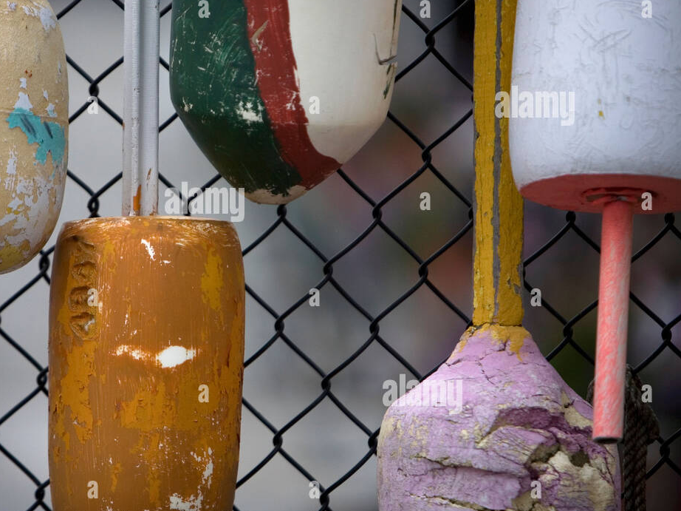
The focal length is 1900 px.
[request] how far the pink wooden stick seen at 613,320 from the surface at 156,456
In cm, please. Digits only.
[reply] 29.0
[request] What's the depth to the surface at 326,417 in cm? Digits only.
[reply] 149.4
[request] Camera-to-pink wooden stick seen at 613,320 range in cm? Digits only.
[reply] 114.8
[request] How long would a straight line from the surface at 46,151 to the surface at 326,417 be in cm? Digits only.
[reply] 41.3
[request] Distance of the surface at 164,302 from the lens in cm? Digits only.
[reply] 118.5
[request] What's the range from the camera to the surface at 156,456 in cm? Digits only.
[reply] 117.5
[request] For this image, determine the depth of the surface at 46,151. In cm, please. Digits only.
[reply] 118.6
